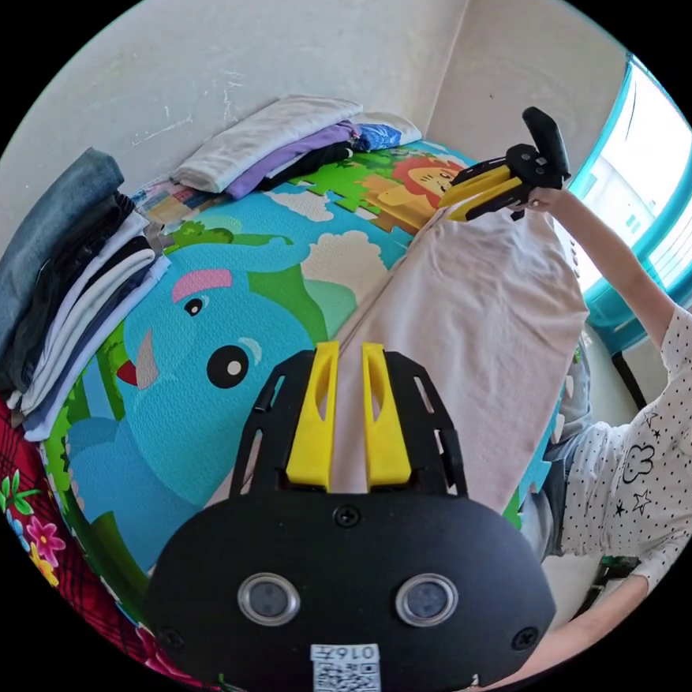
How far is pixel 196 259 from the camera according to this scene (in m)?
0.319

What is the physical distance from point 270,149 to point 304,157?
0.324 feet

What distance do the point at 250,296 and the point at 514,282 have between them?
457 millimetres

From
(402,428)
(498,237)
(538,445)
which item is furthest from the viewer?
(498,237)

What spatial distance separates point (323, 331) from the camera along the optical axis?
0.922 ft

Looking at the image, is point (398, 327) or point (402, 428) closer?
point (402, 428)

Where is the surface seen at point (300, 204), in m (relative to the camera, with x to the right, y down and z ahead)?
(-0.096, -0.290, 0.401)

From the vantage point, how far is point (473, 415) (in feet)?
0.810

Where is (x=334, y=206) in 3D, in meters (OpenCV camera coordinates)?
(-0.024, -0.285, 0.404)

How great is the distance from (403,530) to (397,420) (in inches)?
1.56

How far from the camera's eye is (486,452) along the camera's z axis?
22.9 cm

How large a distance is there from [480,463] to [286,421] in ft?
0.869

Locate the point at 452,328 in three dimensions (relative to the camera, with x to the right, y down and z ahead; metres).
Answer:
(0.149, -0.024, 0.291)

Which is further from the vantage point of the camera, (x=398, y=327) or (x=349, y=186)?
(x=349, y=186)

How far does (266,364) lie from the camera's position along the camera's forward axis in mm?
256

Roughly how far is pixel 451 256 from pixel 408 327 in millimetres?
173

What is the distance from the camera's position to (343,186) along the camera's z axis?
0.445 m

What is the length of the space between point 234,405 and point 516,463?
371 mm

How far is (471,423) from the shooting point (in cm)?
24.2

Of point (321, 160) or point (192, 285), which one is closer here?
point (192, 285)

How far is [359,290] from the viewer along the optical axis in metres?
0.314

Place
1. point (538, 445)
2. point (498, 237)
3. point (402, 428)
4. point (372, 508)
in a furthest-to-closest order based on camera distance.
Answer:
point (498, 237), point (538, 445), point (402, 428), point (372, 508)

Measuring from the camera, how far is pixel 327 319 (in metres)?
0.289
